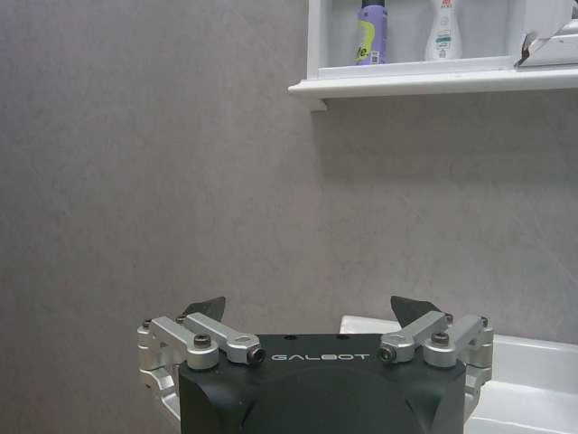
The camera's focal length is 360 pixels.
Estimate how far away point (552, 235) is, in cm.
53.4
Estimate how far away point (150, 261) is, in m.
0.775
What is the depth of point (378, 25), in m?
0.521
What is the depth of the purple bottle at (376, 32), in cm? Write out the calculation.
Actual size ≈ 3.9 cm
Edges: (359, 32), (386, 32)
Size in the image = 386 - 359 = 27 px
Depth = focal length × actual size / size in the image = 360 × 3.9 / 27 = 52.0 cm
